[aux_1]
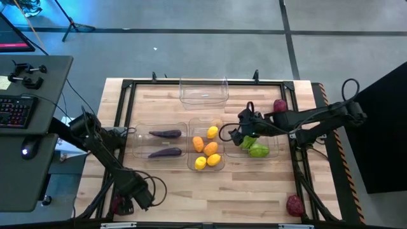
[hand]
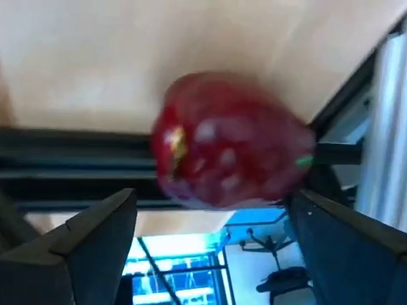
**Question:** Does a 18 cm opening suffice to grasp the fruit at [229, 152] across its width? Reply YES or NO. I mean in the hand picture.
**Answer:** YES

